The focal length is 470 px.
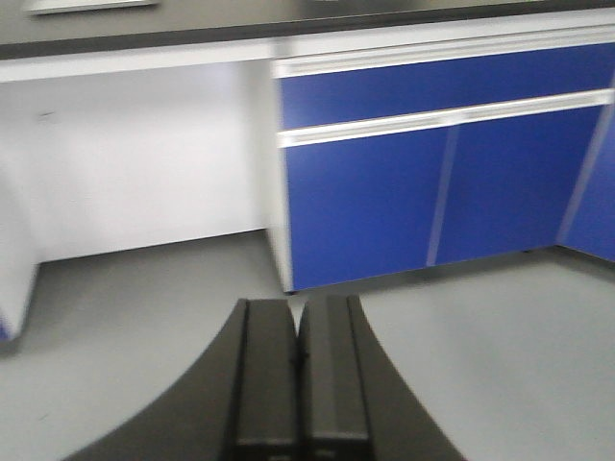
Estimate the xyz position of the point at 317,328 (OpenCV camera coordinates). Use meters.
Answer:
(0.004, 0.025, 0.101)

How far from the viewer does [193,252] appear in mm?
1397

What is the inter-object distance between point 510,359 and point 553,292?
268 mm

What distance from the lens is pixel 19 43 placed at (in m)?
0.728

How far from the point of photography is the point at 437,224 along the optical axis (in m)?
1.214

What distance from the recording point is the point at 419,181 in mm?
1118

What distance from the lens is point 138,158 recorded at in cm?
122.2

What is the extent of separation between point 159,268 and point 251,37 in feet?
2.541

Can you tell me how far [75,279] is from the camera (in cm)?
132.1

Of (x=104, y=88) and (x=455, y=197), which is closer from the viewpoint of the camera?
(x=104, y=88)

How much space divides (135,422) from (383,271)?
1.232 meters

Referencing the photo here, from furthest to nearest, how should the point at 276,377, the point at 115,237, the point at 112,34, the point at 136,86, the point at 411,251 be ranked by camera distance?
the point at 115,237 > the point at 411,251 > the point at 136,86 > the point at 112,34 > the point at 276,377

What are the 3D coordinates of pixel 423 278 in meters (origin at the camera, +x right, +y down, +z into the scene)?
(0.350, 0.189, 1.315)

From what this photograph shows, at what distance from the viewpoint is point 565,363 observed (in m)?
1.088

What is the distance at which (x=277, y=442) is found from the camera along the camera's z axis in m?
0.073

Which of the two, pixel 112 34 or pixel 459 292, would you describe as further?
pixel 459 292

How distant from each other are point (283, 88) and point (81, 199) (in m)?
0.674

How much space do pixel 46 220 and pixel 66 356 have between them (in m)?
0.368

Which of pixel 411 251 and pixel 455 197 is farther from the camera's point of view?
pixel 411 251

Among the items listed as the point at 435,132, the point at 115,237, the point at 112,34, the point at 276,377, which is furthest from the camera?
the point at 115,237

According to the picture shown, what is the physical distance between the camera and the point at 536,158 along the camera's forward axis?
3.837 feet

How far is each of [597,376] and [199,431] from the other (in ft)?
4.100

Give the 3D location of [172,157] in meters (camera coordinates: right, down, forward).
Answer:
(-0.324, -0.138, 1.243)
